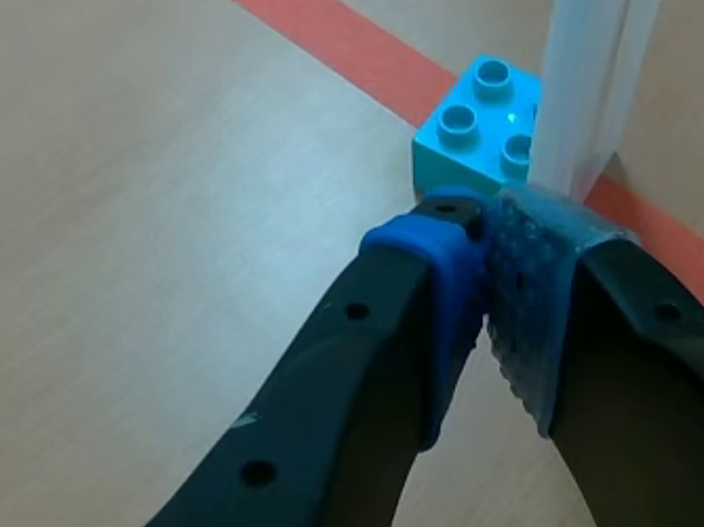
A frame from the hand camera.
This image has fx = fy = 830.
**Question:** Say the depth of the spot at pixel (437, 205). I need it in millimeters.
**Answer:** About 118 mm

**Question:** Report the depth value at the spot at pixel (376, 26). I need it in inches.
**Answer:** About 9.0 in

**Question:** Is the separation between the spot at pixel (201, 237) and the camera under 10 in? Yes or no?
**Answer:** Yes

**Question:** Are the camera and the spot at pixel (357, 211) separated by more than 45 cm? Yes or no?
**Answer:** No

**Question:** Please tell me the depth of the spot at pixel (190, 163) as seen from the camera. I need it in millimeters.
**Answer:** About 211 mm

